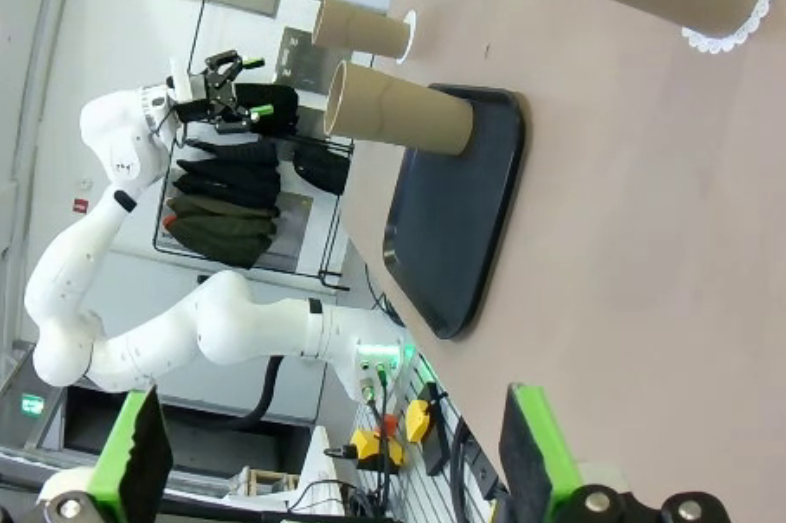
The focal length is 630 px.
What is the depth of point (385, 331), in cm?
116.3
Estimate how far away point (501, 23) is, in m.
0.663
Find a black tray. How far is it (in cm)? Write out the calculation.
Location: (463, 224)
Edges: (419, 314), (484, 88)
Size in the image = √((484 − 419)² + (314 − 88)²) = 235 px
Actual size ≈ 26.7 cm
Depth = focal length × actual size / size in the image = 630 × 26.7 / 235 = 71.6 cm
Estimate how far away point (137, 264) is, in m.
4.469
